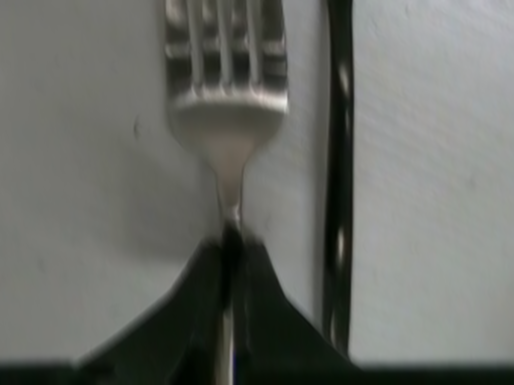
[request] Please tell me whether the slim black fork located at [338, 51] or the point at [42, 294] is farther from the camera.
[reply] point at [42, 294]
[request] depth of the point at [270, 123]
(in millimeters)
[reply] 132
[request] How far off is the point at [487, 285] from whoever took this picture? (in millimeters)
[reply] 160
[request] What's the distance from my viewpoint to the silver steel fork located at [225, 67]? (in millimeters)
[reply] 128
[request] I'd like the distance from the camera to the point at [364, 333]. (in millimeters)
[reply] 165
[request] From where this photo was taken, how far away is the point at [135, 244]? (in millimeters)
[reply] 150
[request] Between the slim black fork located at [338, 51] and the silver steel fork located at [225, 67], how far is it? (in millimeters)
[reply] 25
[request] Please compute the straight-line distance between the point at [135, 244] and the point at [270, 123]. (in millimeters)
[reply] 47
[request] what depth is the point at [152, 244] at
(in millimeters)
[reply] 150
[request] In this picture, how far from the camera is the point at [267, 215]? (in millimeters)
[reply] 148
